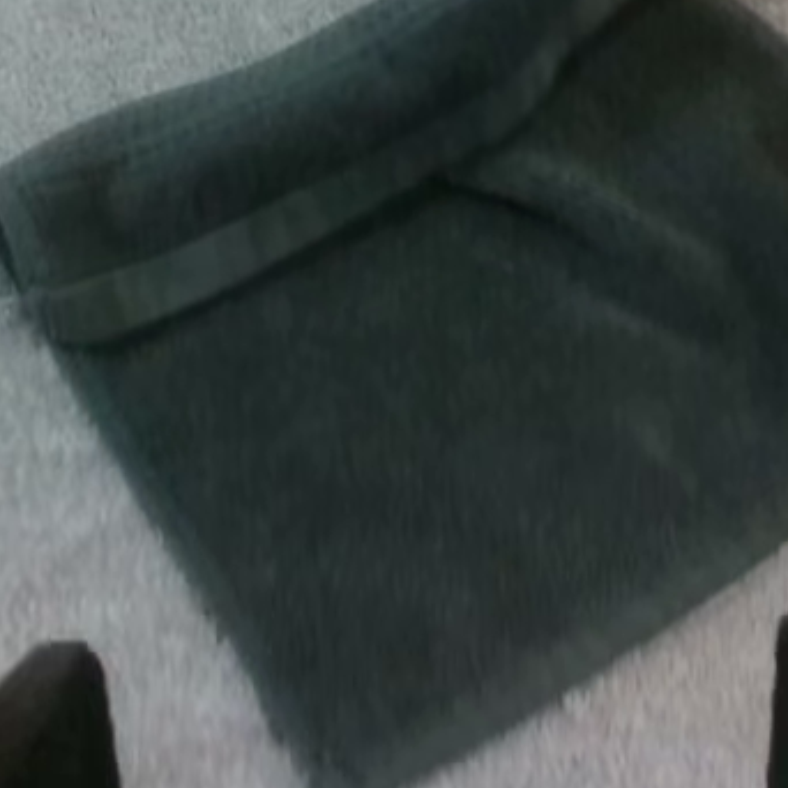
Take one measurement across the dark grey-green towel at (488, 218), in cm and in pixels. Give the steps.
Physical span ≈ 17.9 cm
Edges: (364, 7), (709, 593)
Apparent span = sqrt((709 - 364)^2 + (593 - 7)^2) = 680 px
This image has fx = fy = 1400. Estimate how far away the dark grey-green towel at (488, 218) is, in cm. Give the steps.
Distance from the camera = focal length * physical span / apparent span = 1400 * 17.9 / 680 = 36.9 cm
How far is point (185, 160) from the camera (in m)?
0.357
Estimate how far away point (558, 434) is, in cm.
34.5
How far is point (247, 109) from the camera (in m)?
0.366
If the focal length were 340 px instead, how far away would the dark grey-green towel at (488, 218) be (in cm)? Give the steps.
Distance from the camera = focal length * physical span / apparent span = 340 * 17.9 / 680 = 8.9 cm
